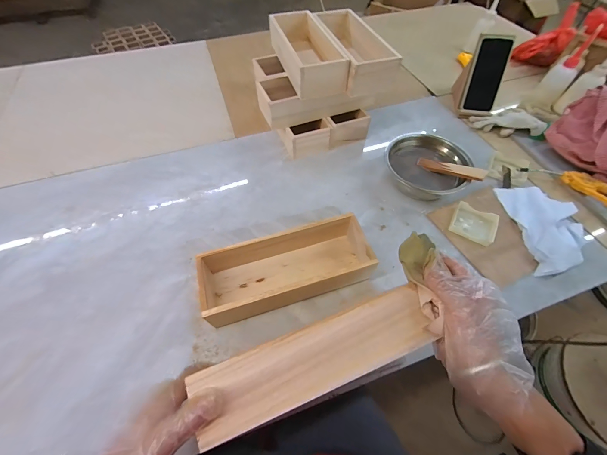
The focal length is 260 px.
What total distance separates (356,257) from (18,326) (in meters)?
0.576

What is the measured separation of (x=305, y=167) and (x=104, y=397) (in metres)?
0.535

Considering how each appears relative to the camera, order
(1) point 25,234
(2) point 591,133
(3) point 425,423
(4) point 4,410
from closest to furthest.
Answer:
(4) point 4,410 < (1) point 25,234 < (2) point 591,133 < (3) point 425,423

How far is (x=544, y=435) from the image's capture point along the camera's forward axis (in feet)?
0.716

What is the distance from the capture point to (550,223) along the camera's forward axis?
19.11 inches

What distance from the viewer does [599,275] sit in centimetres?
46.2

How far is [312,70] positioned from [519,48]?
33.07 inches

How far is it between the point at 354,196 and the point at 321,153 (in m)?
0.146

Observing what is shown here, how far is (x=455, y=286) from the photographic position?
25.8 cm

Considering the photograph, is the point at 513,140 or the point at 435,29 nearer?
the point at 513,140

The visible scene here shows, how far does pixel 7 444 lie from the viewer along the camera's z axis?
1.101 feet

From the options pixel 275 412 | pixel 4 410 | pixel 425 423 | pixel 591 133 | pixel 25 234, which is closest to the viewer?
pixel 275 412

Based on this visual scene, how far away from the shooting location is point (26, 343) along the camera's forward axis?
40.6cm

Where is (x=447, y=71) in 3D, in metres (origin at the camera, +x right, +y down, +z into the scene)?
(0.602, -0.655, 1.080)

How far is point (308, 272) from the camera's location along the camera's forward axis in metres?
0.453

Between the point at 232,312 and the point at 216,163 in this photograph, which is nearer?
the point at 232,312

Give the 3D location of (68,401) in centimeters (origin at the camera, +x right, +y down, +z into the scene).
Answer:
(-32.9, 24.4, 36.0)

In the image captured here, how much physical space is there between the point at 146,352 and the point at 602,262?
2.611 feet

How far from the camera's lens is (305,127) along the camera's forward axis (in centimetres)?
62.0

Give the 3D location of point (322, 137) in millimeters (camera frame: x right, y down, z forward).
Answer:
(44, -210, 602)

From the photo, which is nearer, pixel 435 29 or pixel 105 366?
pixel 105 366

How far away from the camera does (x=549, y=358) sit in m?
0.838

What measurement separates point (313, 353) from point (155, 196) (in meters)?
0.485
